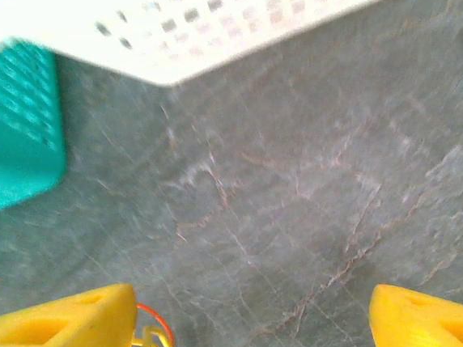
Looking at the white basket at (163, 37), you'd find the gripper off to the right in this shot.
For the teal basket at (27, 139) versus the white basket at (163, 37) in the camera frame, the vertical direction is down.
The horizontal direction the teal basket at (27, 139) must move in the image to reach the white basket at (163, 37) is right.
